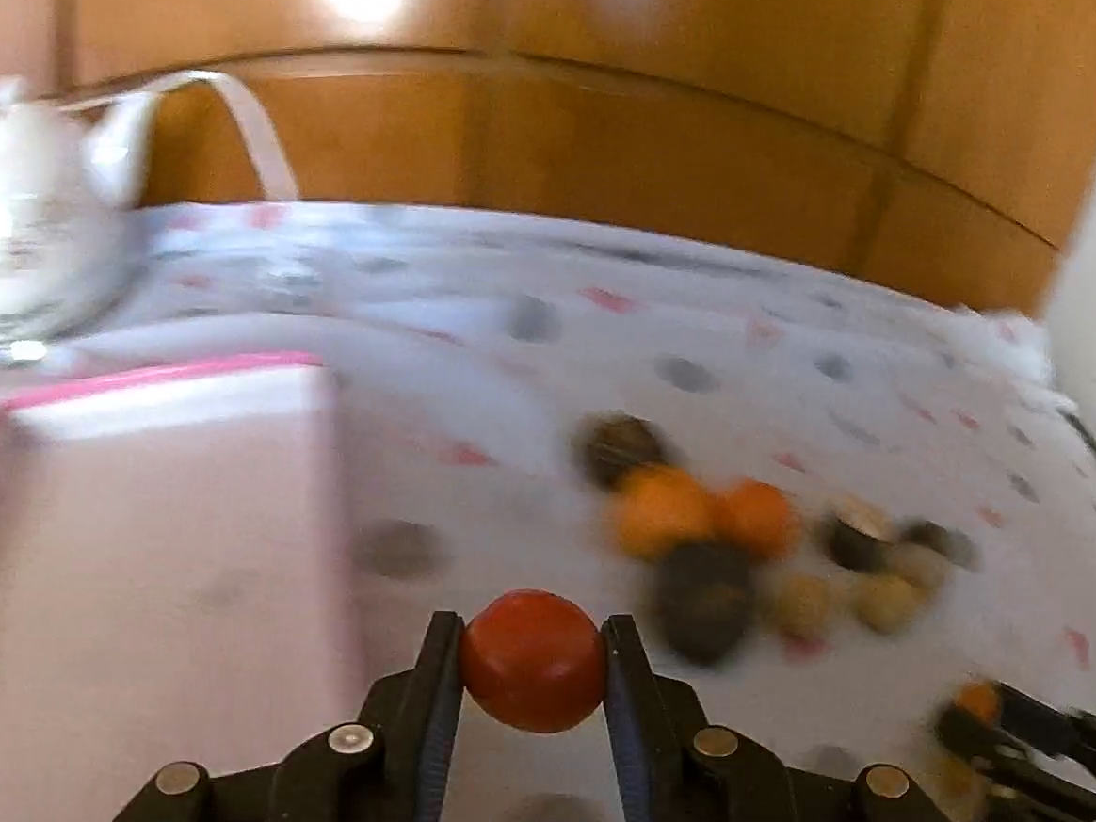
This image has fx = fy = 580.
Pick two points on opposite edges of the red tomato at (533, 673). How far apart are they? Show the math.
Physical size ≈ 2.9 cm
Edges: (533, 589), (533, 733)
Size in pixels = 733 - 589 = 144 px
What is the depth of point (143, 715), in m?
0.146
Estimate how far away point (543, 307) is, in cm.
34.4
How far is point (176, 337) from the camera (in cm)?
28.0
